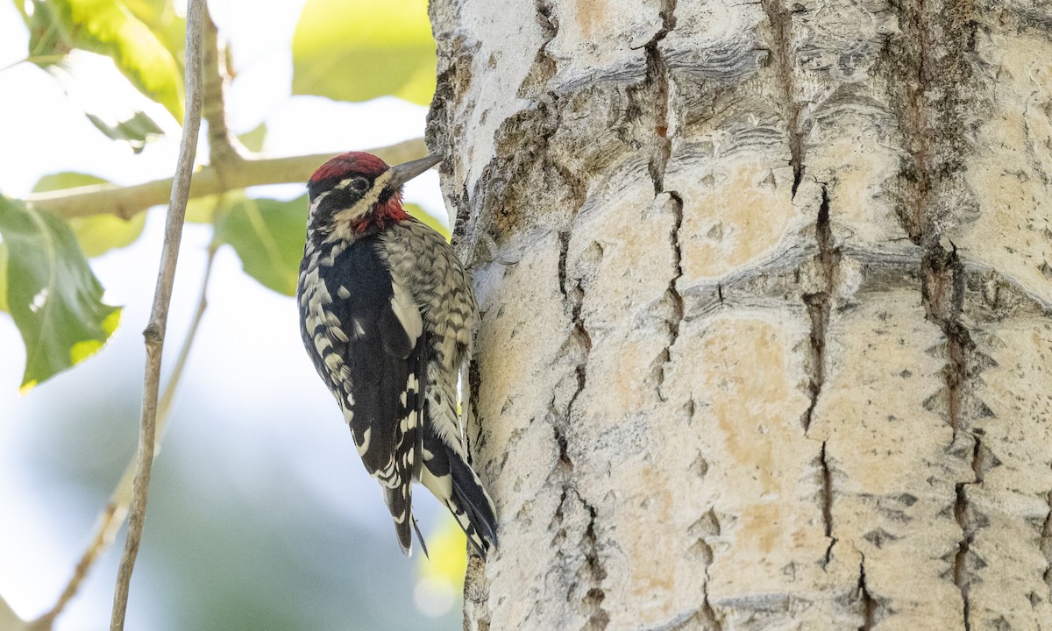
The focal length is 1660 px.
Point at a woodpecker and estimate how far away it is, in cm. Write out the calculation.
Position in the image: (390, 337)
Endpoints: (343, 154), (482, 556)
Span in pixels = √((482 − 343)² + (556 − 154)²) = 425 px
Real span ≈ 18.3 cm
Depth = focal length × real span ÷ span in pixels = 1660 × 18.3 ÷ 425 = 71.5 cm
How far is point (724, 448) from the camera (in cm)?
49.9
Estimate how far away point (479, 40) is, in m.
0.630
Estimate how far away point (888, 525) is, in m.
0.481
